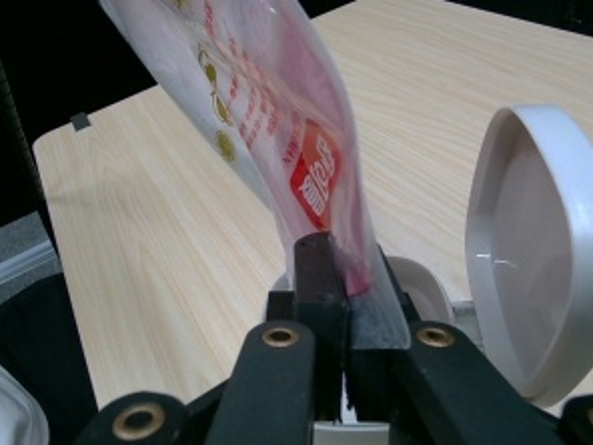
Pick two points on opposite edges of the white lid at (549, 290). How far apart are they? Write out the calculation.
Actual span ~ 7.6 cm
Edge pixels: (549, 107), (549, 403)
Span in the image = 403 - 107 = 296 px
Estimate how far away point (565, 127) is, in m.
0.10
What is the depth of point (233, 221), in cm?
38.1
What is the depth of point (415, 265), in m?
0.18
